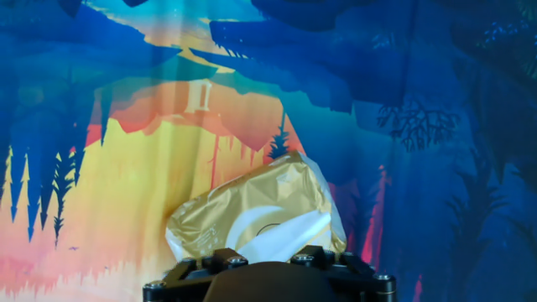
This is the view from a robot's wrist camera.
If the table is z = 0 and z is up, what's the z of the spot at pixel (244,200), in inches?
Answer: 1.9 in.
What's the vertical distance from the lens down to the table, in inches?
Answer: 13.5 in.
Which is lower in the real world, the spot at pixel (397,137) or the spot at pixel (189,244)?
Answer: The spot at pixel (397,137).
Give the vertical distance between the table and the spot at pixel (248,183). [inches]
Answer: 1.7 in.
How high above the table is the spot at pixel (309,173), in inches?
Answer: 1.8 in.
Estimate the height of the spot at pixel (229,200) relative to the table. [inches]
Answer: 1.5 in.
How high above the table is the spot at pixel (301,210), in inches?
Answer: 2.0 in.
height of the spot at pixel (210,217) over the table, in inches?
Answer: 1.3 in.
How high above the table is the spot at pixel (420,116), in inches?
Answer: 0.0 in.
